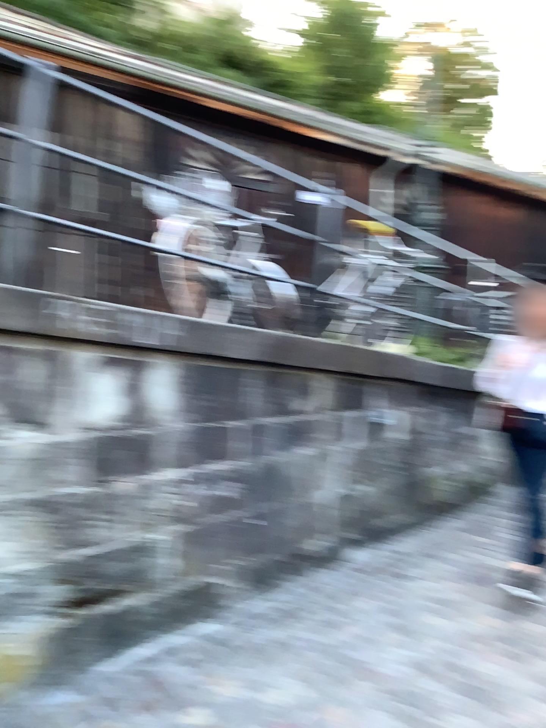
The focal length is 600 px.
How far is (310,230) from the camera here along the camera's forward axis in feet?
12.5

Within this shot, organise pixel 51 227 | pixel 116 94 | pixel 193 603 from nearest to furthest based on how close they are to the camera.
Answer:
pixel 51 227, pixel 116 94, pixel 193 603

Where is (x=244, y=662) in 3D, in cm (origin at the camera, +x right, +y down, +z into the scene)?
(-12, 134, 265)

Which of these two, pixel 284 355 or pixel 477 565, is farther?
pixel 477 565

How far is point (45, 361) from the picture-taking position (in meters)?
2.46

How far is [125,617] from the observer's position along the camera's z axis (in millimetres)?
2744

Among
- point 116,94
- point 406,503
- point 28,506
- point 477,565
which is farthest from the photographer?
point 406,503

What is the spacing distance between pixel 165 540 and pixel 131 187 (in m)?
1.70

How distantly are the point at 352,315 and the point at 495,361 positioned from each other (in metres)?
1.23

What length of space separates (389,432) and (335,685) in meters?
2.05

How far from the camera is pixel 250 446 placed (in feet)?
10.8

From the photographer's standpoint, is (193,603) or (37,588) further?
(193,603)

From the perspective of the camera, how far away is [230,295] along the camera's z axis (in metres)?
4.12

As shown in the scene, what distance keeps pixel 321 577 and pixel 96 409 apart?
178 cm

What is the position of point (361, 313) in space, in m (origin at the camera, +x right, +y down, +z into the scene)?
(0.69, -0.33, 4.64)

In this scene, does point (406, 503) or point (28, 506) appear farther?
point (406, 503)

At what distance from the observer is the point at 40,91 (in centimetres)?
252

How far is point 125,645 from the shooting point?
275 cm

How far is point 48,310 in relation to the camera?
94.7 inches

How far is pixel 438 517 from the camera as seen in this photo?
14.7ft

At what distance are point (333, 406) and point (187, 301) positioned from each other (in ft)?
3.71

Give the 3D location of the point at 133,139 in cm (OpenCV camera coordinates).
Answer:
(-73, -114, 319)

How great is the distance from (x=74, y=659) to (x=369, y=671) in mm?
1258
